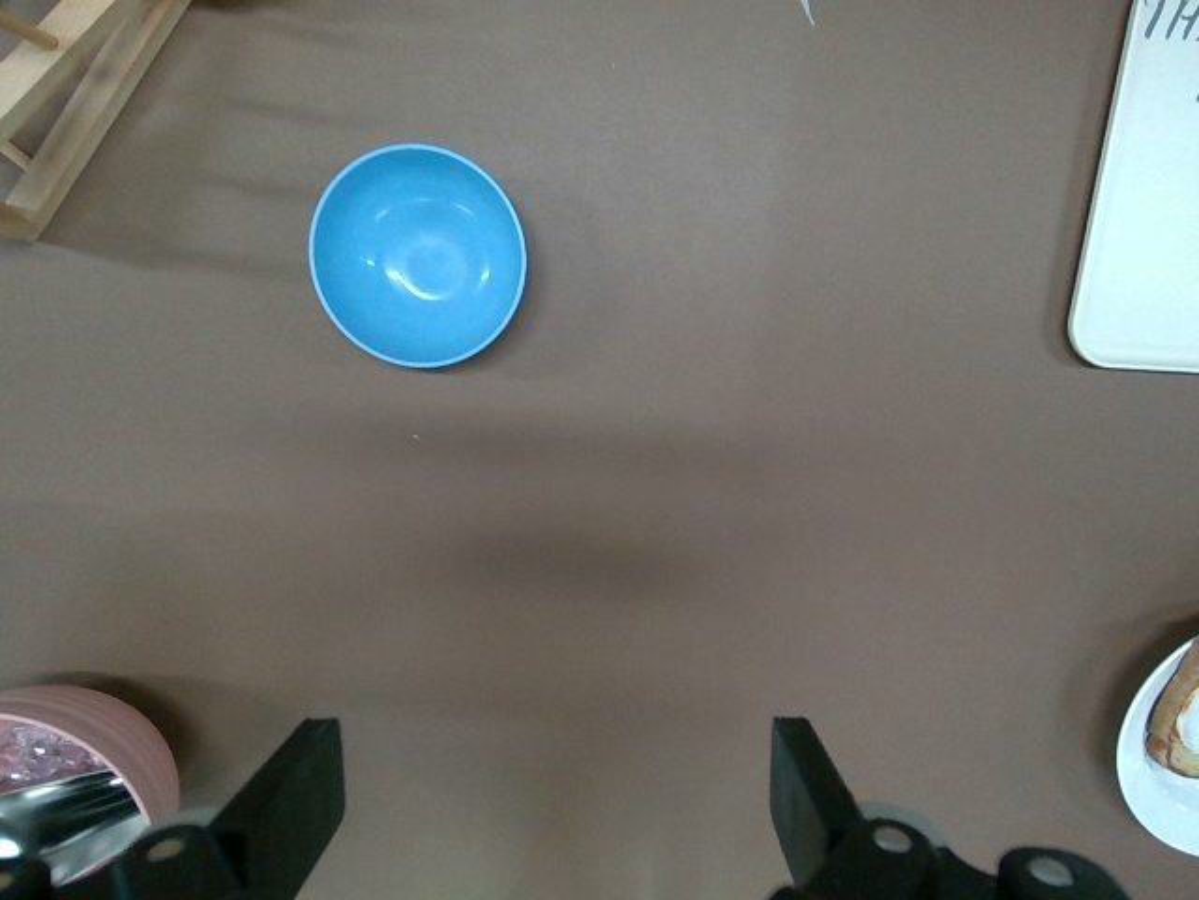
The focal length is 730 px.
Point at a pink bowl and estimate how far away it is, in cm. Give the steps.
Pixel: (102, 722)
Opposite edges: (25, 689), (179, 790)
Apparent size = √((179 - 25)² + (790 - 689)²) = 184 px
Actual size ≈ 13.0 cm
Depth = focal length × actual size / apparent size = 730 × 13.0 / 184 = 51.6 cm
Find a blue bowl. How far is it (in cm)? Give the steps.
Pixel: (418, 261)
Opposite edges: (417, 145), (417, 366)
Apparent size = 366 - 145 = 221 px
Actual size ≈ 13.7 cm
Depth = focal length × actual size / apparent size = 730 × 13.7 / 221 = 45.3 cm
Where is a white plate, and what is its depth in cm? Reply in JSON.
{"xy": [1164, 797], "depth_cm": 59.4}
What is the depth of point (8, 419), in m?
0.517
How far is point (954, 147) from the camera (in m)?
0.492
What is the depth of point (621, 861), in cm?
61.6
